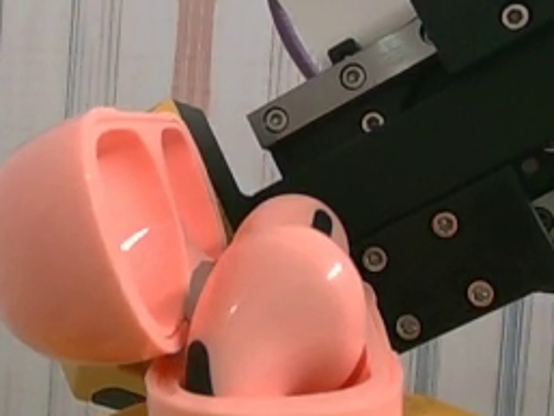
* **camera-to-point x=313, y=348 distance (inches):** 2.7
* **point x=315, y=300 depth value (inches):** 2.7
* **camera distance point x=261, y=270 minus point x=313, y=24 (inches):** -4.8
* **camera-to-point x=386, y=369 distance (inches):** 2.8
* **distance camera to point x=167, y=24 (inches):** 30.0
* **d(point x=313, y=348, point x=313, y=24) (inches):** 5.3
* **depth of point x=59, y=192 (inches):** 2.6
